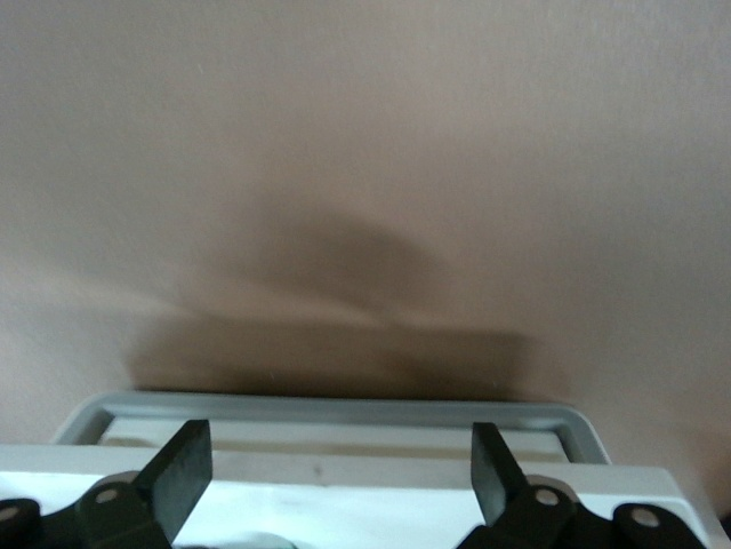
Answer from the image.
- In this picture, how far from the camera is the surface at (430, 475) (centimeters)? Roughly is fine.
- ~17 centimeters
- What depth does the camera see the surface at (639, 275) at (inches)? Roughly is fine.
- ~8 inches
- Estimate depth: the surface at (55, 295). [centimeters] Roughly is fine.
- ~23 centimeters
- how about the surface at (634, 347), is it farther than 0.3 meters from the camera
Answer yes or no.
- no
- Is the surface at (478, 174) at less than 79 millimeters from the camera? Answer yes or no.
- no
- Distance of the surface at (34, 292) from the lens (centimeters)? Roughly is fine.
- ~23 centimeters
